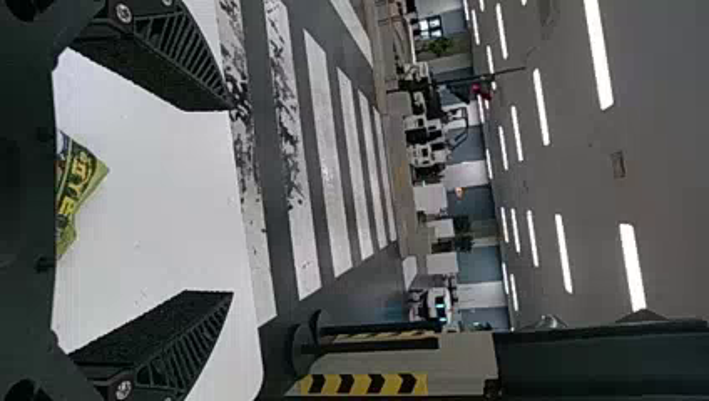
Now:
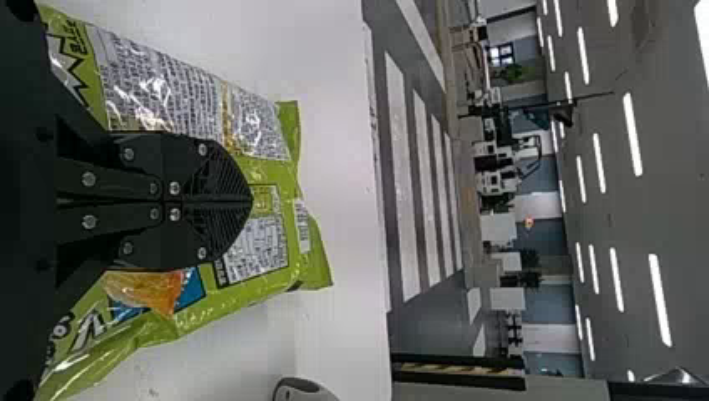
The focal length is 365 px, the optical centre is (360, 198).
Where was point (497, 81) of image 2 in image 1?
[426, 54]
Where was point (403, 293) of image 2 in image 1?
[334, 269]
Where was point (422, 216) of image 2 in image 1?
[351, 193]
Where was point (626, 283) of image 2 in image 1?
[539, 241]
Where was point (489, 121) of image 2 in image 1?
[418, 94]
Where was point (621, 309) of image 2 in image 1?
[536, 265]
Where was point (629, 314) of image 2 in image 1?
[542, 269]
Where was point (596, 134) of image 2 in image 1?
[513, 106]
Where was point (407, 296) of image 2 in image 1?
[338, 272]
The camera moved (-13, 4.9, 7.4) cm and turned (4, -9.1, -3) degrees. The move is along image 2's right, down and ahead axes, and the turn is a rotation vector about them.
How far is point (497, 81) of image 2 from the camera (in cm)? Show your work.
Match in image 1: (426, 54)
Lens distortion: small
Corrected for the turn = (426, 54) rotated by (-4, 9.1, 3) degrees = (493, 82)
Disparity in x = 493 − 497 = -4 px, too small to triangulate
Estimated depth ≈ 1410.0 cm
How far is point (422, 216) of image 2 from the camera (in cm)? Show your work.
Match in image 1: (351, 193)
Lens distortion: small
Corrected for the turn = (351, 193) rotated by (-4, 9.1, 3) degrees = (409, 220)
Disparity in x = 409 − 422 = -13 px
Pixels from centre = 409 − 360 = 49 px
Depth = (focal length × move right − pixels from centre × move ahead) / disparity = (365 × (-13) − 49 × 7.4) / (-13) = (-4745 − 362.6) / (-13) = -5107.6 / (-13) = 392.9 cm
